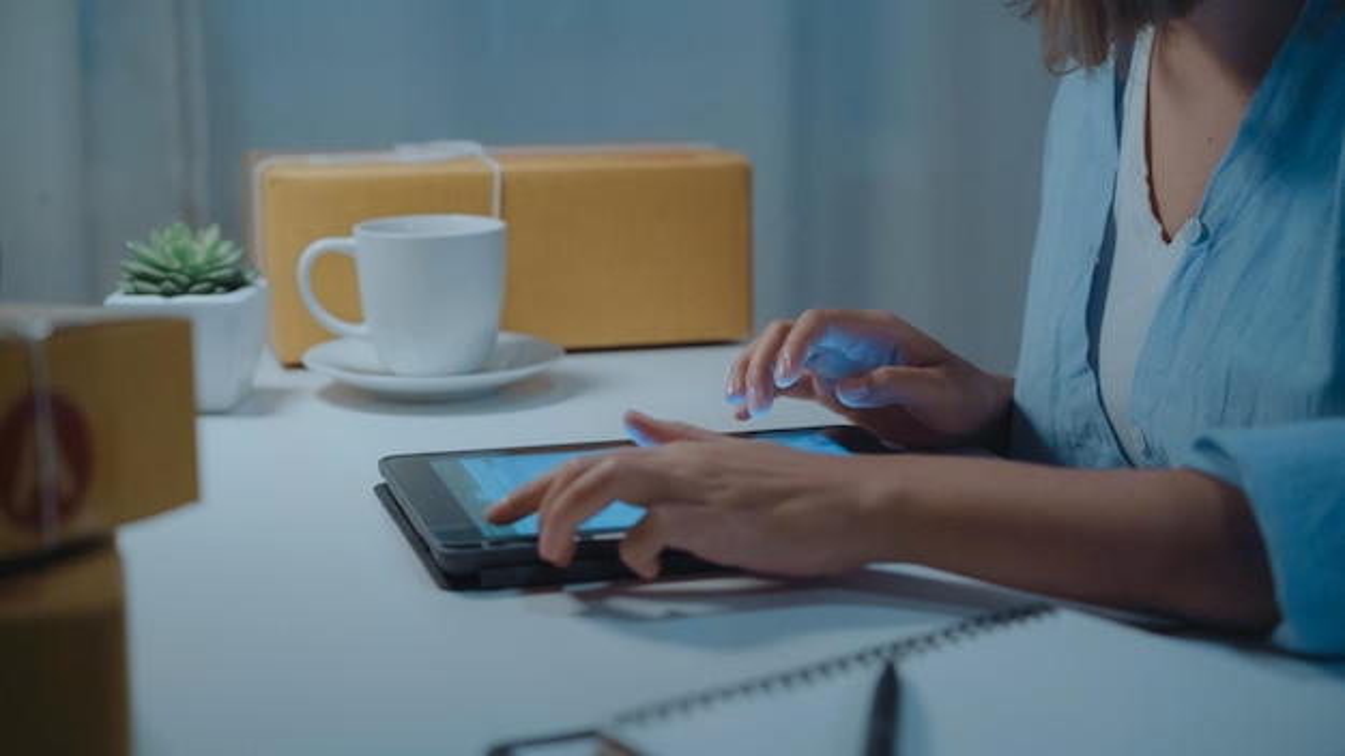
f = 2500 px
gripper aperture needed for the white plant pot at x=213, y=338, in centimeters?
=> about 8.8 cm
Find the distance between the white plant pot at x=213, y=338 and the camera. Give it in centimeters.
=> about 135.6 cm
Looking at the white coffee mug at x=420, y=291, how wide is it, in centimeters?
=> about 11.5 cm
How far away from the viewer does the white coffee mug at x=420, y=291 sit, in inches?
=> about 54.8 in
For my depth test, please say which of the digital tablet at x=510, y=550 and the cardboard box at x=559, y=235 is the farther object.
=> the cardboard box
